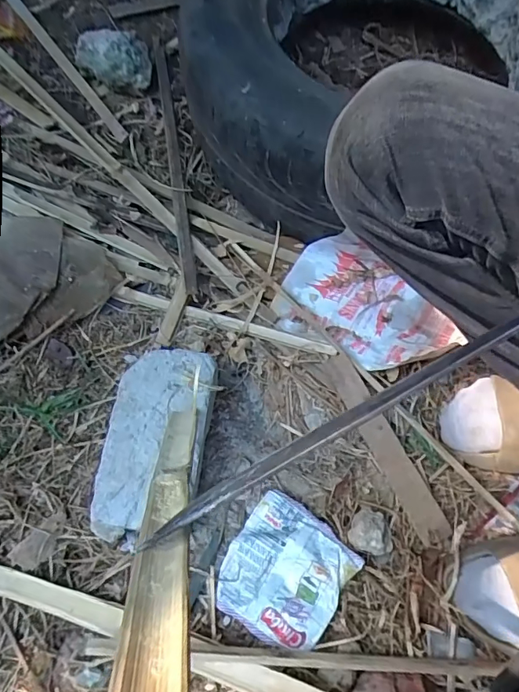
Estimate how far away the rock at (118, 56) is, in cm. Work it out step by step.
Endpoints: (75, 61), (151, 61)
Real size ~ 12.2 cm
Size in the image = 151 - 75 = 76 px
Focal length ~ 480 px
Distance from the camera = focal length * real size / size in the image = 480 * 12.2 / 76 = 77.1 cm
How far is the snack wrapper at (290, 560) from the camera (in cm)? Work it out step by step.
Endpoints: (322, 521), (248, 630)
Real size ~ 13.9 cm
Size in the image = sqrt((322 - 248)**2 + (630 - 521)**2) = 132 px
Distance from the camera = focal length * real size / size in the image = 480 * 13.9 / 132 = 50.5 cm
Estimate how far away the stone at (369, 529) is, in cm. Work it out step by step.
Endpoints: (369, 508), (369, 555)
Real size ~ 5.1 cm
Size in the image = 555 - 508 = 47 px
Distance from the camera = focal length * real size / size in the image = 480 * 5.1 / 47 = 52.1 cm
